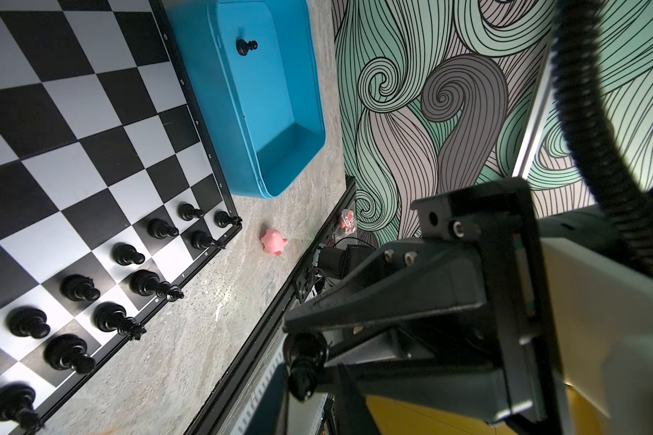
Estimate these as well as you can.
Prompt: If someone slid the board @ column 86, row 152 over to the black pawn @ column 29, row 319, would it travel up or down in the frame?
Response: Down.

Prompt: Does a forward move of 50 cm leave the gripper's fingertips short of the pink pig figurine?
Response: No.

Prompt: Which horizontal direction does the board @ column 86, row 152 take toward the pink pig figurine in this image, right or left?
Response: Right.

